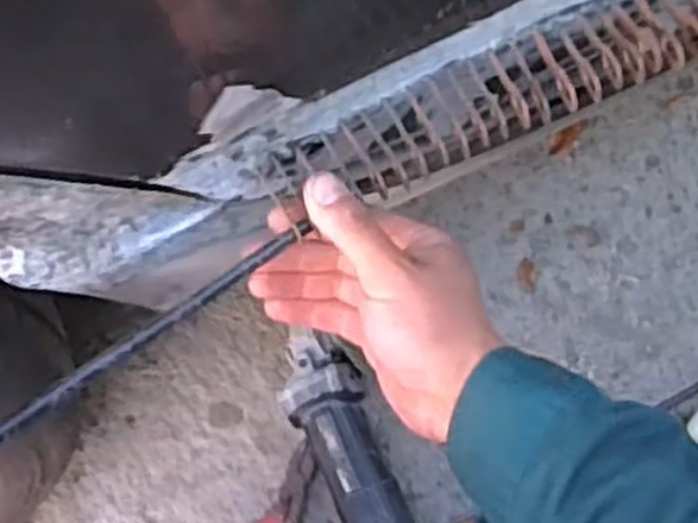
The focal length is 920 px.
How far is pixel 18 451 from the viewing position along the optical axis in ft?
2.238

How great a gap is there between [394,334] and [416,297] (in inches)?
0.81

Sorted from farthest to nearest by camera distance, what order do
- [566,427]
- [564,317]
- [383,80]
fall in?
[564,317]
[383,80]
[566,427]

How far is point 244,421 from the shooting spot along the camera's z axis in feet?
3.017

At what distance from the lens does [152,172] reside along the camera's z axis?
1.520 feet

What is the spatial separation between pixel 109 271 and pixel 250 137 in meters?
0.106

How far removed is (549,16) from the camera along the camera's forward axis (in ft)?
1.667

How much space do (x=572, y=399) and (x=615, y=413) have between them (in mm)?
20

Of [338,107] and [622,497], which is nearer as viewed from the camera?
[622,497]

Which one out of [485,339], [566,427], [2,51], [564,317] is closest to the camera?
[2,51]

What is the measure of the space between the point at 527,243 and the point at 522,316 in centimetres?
7.8

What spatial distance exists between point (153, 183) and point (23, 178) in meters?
0.060

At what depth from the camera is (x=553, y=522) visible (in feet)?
1.273

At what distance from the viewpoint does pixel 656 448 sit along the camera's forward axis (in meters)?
0.383

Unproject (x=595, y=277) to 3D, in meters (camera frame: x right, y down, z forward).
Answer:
(0.250, 0.016, 0.909)

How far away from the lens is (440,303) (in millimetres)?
438

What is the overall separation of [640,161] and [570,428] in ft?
2.017

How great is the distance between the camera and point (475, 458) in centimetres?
42.5

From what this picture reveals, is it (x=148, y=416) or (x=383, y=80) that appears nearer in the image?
(x=383, y=80)

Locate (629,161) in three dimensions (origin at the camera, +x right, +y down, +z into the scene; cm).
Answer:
(29.7, -10.8, 94.5)

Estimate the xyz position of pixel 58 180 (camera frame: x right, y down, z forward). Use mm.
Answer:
(-122, -35, 436)

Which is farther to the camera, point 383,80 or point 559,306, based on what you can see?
point 559,306

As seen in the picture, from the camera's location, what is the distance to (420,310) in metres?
0.435
